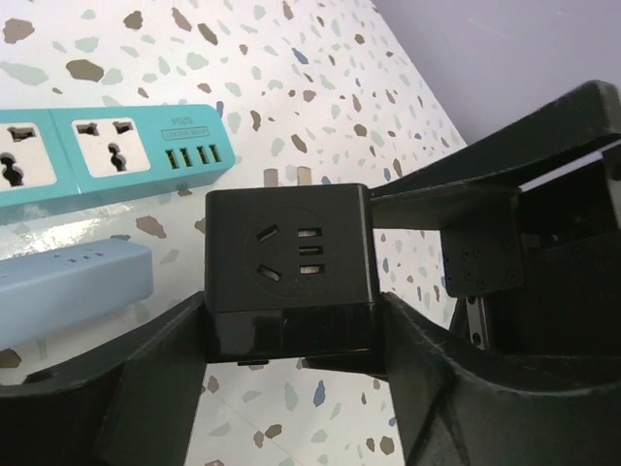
Input: To get to the black cube adapter at (x=292, y=283), does the teal power strip at (x=68, y=159) need to travel up or down in the frame?
Output: Down
Input: On which side of the teal power strip at (x=68, y=159) do the gripper's jaws appear in the photo, left or right?
Output: Right
Input: Seen from the camera, does the teal power strip at (x=68, y=159) have to move closer or farther to get over to the black cube adapter at (x=292, y=283)?
Output: Closer
Input: As the image shows it, is the black cube adapter at (x=292, y=283) left or right of the teal power strip at (x=68, y=159)?
Output: Right
